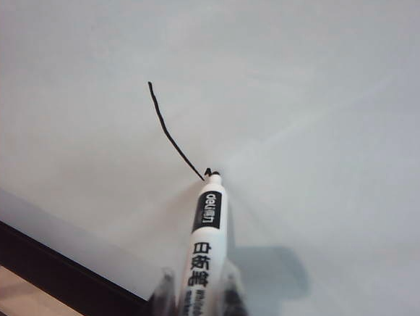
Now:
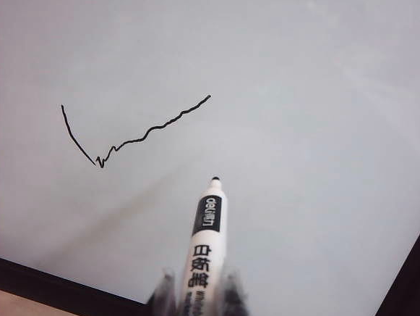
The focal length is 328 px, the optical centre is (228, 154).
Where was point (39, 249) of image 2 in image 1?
[134, 273]
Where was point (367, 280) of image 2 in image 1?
out of view
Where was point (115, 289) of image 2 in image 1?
out of view
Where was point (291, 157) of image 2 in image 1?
out of view
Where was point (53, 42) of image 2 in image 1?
out of view
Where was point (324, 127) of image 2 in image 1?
out of view
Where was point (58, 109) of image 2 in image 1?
[145, 90]
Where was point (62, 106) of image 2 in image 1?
[150, 84]
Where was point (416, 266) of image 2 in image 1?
out of view
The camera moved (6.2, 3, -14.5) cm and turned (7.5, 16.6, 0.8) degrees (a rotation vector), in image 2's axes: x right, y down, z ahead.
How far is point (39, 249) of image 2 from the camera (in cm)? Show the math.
In image 1: (134, 273)
Lens distortion: small
With the camera's turn undone = (134, 273) rotated by (-7.5, -16.6, -0.8) degrees = (10, 349)
Shift in y = 349 − 249 = 100 px
Pixels from centre = 349 − 154 = 195 px
Depth = (focal length × move down − pixels from centre × move ahead) ÷ shift = (328 × 3 − 195 × (-14.5)) ÷ 100 = (984 − (-2827.5)) ÷ 100 = 3811.5 ÷ 100 = 38.1 cm
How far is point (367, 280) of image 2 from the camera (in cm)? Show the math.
In image 1: out of view, so can't triangulate
Depth by eye ≈ 31.1 cm
